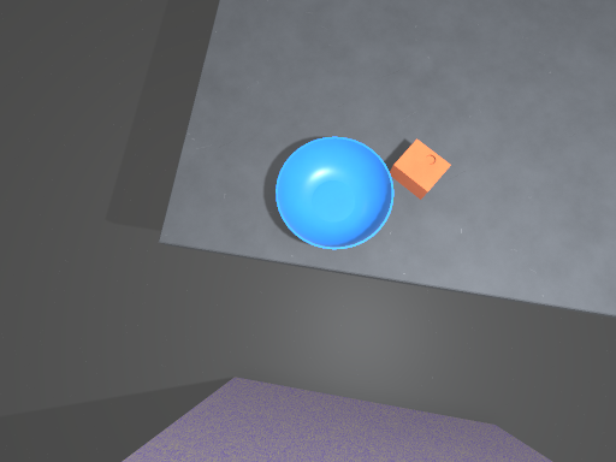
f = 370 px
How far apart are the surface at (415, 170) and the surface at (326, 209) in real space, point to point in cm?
14
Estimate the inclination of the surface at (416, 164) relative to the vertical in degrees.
90
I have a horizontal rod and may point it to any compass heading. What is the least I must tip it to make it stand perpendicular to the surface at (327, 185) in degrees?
89
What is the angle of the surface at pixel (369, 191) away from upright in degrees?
52
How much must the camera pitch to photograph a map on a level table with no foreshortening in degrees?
12
